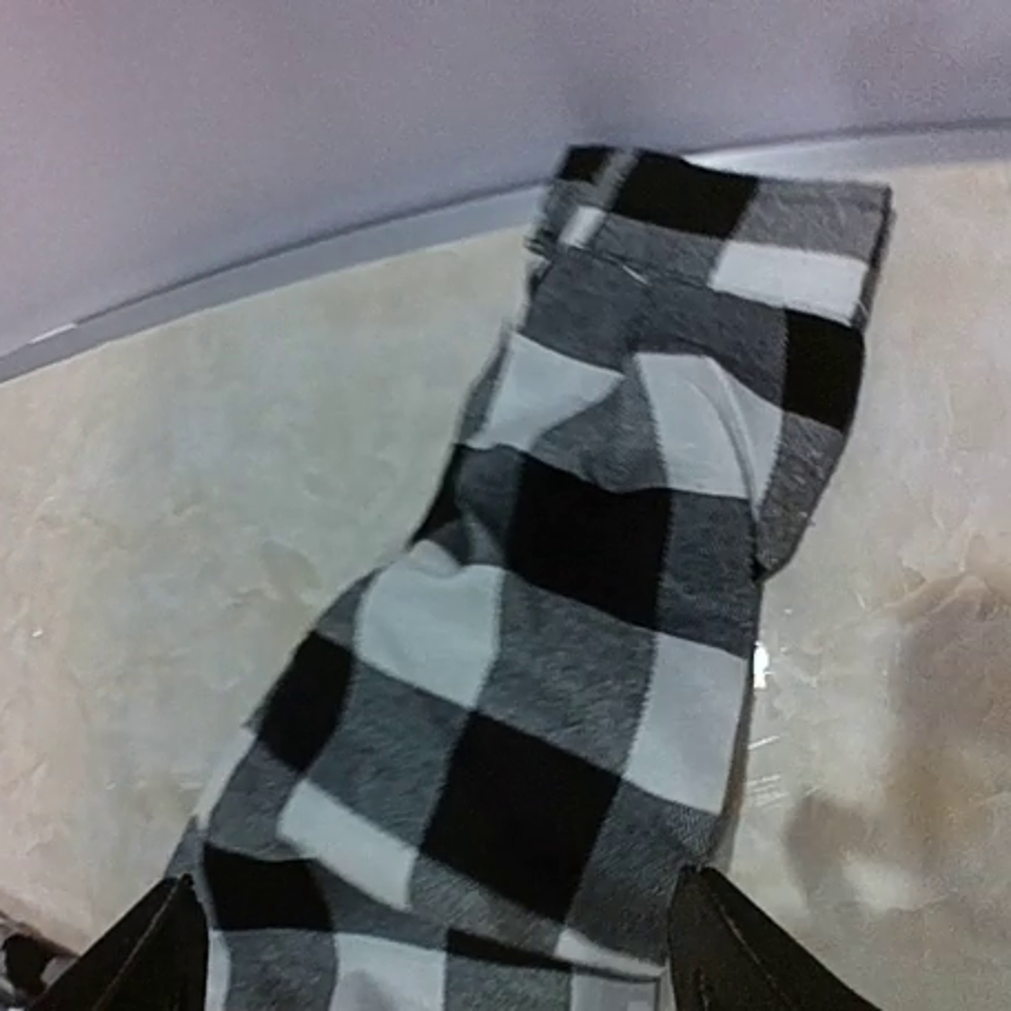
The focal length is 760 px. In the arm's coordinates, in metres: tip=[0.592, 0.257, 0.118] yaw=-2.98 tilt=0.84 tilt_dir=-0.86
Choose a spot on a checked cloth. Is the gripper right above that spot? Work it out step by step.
Checked cloth: at (448, 830)
Where the gripper would land: (600, 842)
Offset right in the image ≈ -0.033 m
Offset up in the image ≈ 0.002 m
Image right, in the arm's axes = (cos(yaw), sin(yaw)) = (cos(-2.98), sin(-2.98)) = (-0.987, -0.161)
Image up, in the arm's axes = (-sin(yaw), cos(yaw)) = (0.161, -0.987)
Move = offset right · image right + offset up · image up = -0.033 · (-0.987, -0.161) + 0.002 · (0.161, -0.987) = (0.033, 0.003) m
New position = tip + move = (0.592, 0.257) + (0.033, 0.003) = (0.625, 0.260) m
Distance to move = √(0.033² + 0.003²) = 0.033 m
Lined up (within 0.02 m)? 0.033 ≥ 0.02, so no
